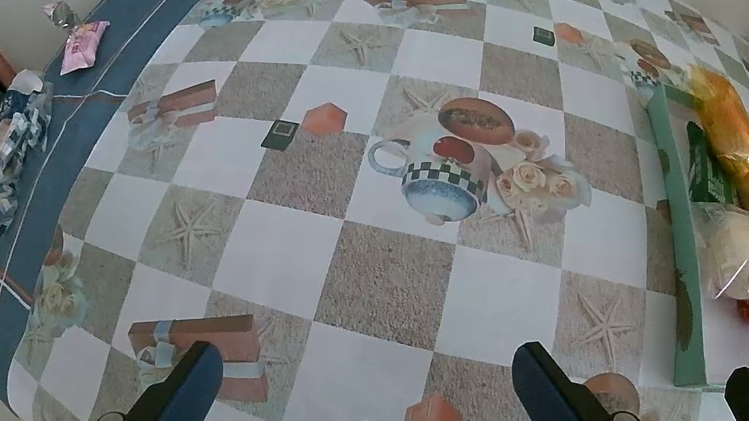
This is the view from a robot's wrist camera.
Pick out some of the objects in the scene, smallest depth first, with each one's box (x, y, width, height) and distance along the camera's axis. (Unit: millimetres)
- dark green packet: [261, 119, 39, 32]; 237 mm
- pink candy packet: [60, 21, 50, 54]; 286 mm

